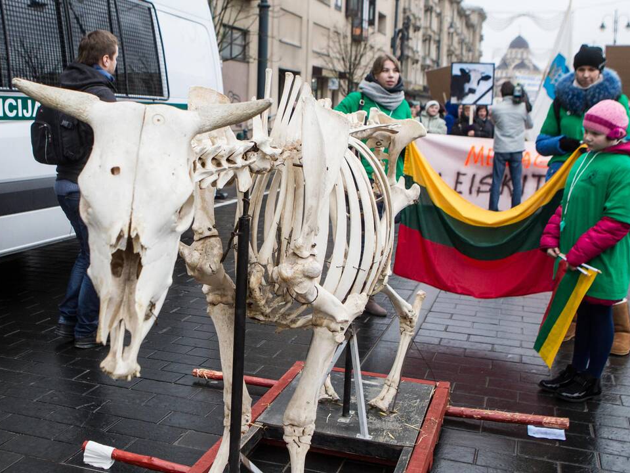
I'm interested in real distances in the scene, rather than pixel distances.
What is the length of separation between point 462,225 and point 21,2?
4640 millimetres

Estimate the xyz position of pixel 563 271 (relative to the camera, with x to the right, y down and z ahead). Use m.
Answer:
(1.80, 0.25, 4.77)

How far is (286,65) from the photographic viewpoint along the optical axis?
27.2 m

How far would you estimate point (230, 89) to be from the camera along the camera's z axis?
23341mm

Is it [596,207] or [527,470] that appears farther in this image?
[596,207]

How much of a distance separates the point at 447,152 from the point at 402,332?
7.54 metres

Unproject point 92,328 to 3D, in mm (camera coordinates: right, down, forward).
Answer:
(-1838, 761, 5436)

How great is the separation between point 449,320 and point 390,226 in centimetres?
305

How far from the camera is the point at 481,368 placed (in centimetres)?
537

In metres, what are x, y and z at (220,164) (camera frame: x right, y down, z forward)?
(-0.36, -0.27, 2.47)

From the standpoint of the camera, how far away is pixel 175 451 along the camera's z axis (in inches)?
152

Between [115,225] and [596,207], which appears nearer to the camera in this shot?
[115,225]

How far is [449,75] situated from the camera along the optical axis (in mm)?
18629

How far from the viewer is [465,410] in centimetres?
433

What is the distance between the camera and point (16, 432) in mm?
4002

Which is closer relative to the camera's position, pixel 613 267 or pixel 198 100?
pixel 198 100

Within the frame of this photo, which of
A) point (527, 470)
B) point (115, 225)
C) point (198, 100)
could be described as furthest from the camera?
point (527, 470)

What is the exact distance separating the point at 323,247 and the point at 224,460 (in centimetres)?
116

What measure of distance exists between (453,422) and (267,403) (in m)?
1.27

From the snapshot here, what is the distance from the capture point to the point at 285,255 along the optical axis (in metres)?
2.95

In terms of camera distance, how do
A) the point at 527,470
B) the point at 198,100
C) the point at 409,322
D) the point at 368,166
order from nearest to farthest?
the point at 198,100
the point at 527,470
the point at 409,322
the point at 368,166

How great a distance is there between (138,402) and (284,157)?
94.3 inches

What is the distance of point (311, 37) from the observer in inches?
1143
